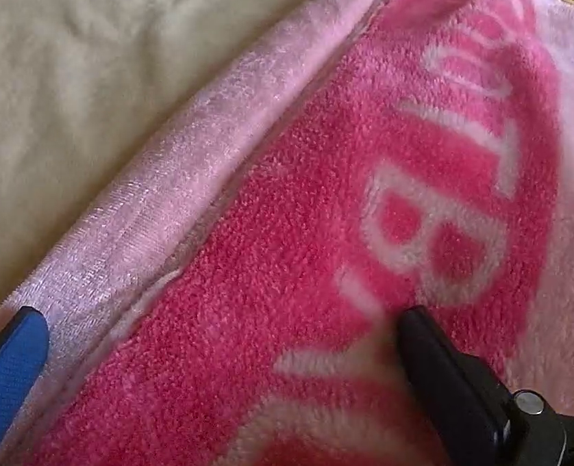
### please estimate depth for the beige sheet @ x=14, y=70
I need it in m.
approx. 0.193 meters

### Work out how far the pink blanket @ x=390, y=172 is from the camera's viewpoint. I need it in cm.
approx. 12.5 centimeters

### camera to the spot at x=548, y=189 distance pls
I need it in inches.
approx. 4.7 inches

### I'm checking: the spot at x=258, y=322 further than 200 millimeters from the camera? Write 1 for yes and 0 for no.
0

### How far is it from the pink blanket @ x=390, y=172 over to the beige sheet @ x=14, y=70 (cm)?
approx. 21.3 centimeters

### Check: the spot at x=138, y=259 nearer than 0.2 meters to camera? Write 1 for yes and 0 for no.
1

